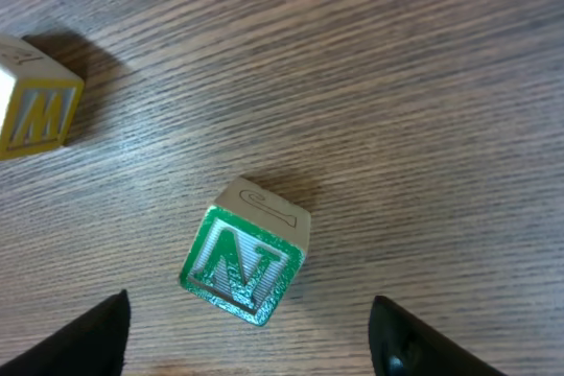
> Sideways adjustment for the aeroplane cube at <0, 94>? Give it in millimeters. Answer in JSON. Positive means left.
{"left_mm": 73}
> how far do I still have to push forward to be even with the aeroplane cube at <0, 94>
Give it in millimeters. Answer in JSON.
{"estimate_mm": 28}
